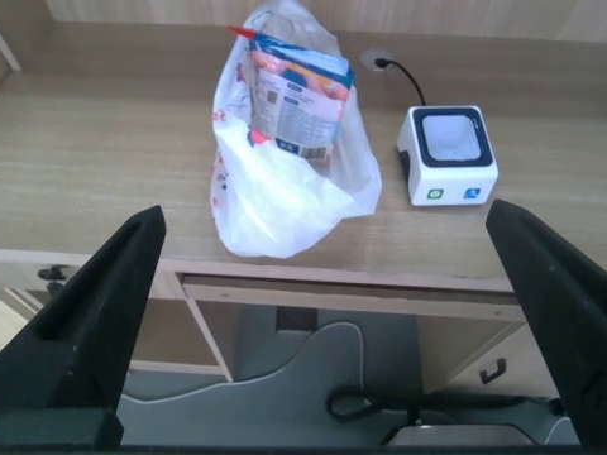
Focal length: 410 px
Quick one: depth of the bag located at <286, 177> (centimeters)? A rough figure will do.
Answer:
37 centimeters
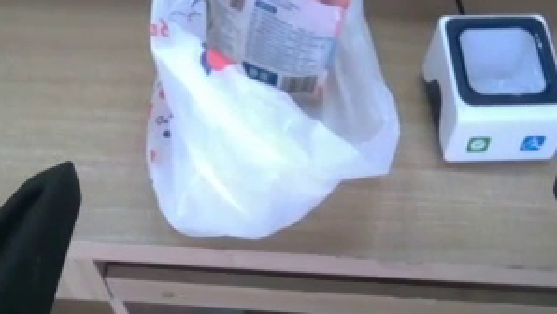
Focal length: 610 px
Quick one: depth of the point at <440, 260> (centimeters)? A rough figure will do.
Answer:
45 centimeters
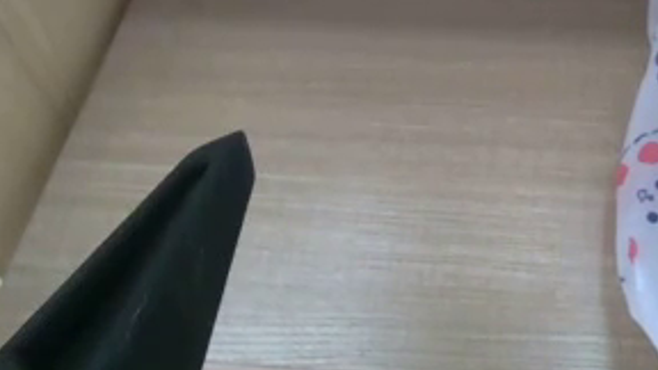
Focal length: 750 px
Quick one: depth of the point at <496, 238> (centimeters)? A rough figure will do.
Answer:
44 centimeters
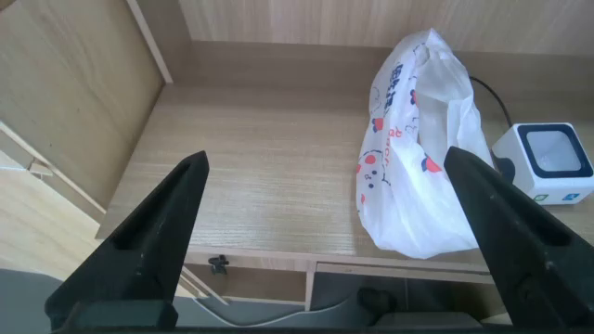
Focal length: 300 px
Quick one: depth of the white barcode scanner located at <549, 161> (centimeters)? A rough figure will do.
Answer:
41 centimeters
